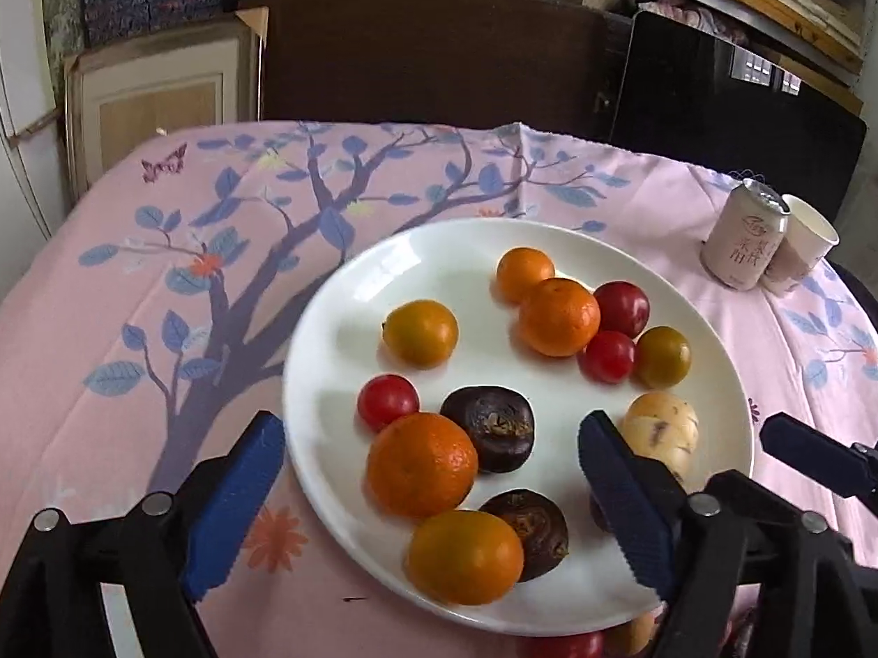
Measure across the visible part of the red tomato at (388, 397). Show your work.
Physical span ≈ 2.8 cm
Edge pixels: (358, 413), (412, 386)
Apparent span = √((412 − 358)² + (413 − 386)²) = 60 px
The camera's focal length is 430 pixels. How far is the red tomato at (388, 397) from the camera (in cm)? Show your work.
Depth = focal length × physical span ÷ apparent span = 430 × 2.8 ÷ 60 = 20.1 cm
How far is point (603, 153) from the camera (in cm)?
47.3
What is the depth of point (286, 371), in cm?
19.1
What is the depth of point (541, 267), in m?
0.260
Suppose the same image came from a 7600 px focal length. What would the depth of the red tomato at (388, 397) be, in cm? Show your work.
Depth = focal length × physical span ÷ apparent span = 7600 × 2.8 ÷ 60 = 354.7 cm
